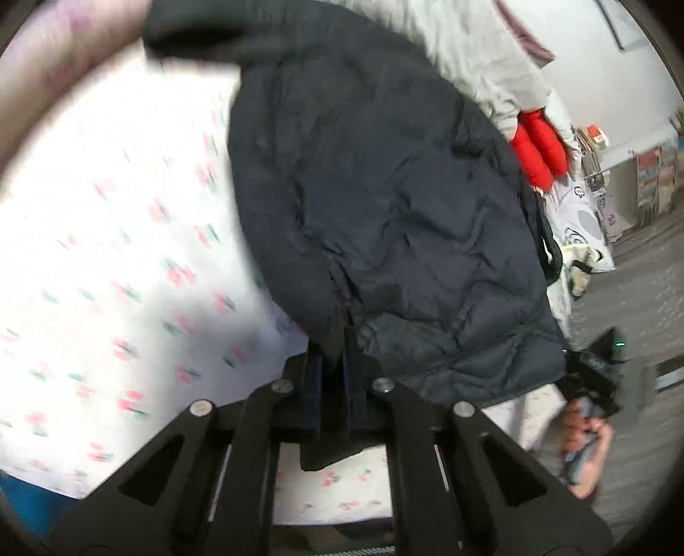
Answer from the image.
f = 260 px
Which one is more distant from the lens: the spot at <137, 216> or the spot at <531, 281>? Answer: spot at <531, 281>
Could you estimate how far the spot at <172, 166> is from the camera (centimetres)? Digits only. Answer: 14.3
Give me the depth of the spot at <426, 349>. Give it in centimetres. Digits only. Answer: 15.0
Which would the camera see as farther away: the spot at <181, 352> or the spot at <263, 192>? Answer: spot at <263, 192>
